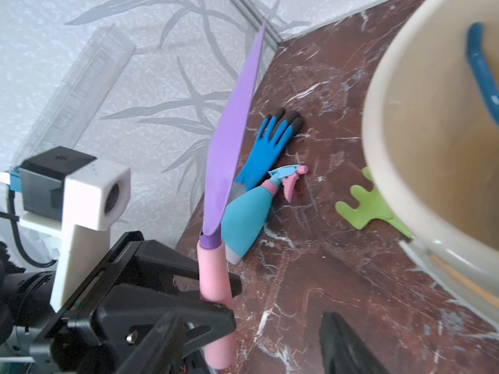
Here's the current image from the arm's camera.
Suppose the lens faces north horizontally: is the bucket located at (x=486, y=195) more to the east or west of the image centre? Answer in JSON.
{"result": "east"}

Suppose the arm on whichever side of the frame is closer handles the bucket located at (x=486, y=195). Is that the right-side arm? Answer in JSON.
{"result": "yes"}

